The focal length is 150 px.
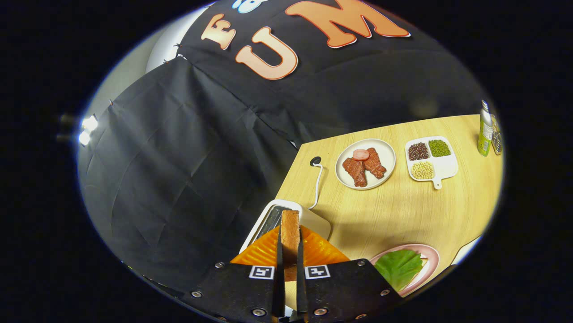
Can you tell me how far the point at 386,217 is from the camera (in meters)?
0.28

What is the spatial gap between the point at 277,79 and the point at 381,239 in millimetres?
869

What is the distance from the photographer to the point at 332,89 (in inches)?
22.17

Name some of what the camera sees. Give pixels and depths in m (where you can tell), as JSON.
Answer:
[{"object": "pink plate", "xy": [430, 260]}, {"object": "white toaster", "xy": [309, 217], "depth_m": 0.277}, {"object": "leafy greens", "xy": [398, 267]}]

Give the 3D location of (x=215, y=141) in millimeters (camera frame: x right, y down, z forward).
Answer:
(-469, -186, 820)

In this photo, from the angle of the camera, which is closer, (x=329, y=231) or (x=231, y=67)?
(x=329, y=231)

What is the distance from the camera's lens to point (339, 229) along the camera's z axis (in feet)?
1.13

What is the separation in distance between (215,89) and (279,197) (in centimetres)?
93.1

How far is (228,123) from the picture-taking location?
34.37 inches

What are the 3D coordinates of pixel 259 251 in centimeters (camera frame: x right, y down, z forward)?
(-2.2, 7.1, 9.0)

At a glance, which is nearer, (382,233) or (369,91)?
(382,233)

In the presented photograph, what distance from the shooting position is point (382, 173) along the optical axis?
1.183ft

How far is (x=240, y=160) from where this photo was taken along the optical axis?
91.4 cm

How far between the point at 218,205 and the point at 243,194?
7.33 inches

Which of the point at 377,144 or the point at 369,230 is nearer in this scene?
the point at 369,230

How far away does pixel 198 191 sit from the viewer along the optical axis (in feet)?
2.39

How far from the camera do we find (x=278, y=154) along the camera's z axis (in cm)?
105.2

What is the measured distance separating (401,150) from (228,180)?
0.89 meters
